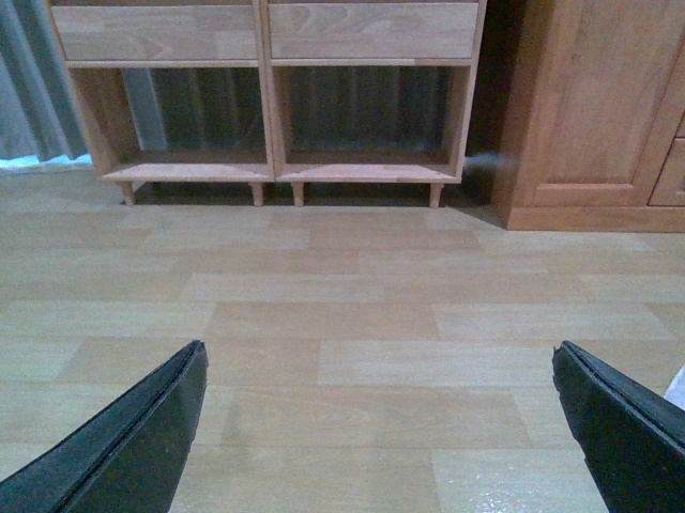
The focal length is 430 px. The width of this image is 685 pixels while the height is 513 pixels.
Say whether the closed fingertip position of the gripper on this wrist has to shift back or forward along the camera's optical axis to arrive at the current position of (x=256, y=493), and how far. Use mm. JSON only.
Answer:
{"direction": "forward", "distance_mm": 502}

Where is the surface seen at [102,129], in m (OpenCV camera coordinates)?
(-0.797, -0.437, 1.399)

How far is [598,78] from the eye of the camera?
1073 mm

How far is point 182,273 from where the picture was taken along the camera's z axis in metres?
1.067

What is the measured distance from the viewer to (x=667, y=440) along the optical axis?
0.069m

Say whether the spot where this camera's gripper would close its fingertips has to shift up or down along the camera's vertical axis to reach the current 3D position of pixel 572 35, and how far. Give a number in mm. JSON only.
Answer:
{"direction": "up", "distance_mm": 573}

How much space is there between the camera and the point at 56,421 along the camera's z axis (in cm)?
69.4

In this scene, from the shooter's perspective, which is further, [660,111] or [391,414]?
[660,111]

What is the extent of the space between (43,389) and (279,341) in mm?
427

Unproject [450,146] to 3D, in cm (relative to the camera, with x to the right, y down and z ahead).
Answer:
(36.5, -39.1, 144.8)

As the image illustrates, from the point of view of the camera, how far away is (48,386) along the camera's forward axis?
75.6 cm

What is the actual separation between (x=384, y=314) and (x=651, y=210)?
3.027 ft

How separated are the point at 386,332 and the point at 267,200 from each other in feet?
2.457

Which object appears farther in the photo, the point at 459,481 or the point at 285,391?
the point at 285,391

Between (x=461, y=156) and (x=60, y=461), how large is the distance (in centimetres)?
142.5

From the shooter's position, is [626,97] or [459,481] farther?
[626,97]

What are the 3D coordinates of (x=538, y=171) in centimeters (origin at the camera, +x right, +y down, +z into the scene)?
(55.8, -25.7, 120.8)

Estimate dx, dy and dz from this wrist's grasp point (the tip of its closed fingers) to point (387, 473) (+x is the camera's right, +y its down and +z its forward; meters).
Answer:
(0.059, 0.292, 0.526)

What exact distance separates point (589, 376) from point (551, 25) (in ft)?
3.896

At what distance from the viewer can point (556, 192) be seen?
4.058 ft

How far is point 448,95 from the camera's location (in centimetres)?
141.3

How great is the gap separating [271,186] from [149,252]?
53.5 centimetres

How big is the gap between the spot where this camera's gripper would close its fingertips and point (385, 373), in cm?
72.5

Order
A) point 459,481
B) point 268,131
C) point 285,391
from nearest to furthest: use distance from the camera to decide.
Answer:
point 459,481
point 285,391
point 268,131

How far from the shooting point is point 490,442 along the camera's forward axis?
66.8 centimetres

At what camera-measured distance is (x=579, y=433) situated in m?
0.090

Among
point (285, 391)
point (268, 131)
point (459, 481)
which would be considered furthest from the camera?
point (268, 131)
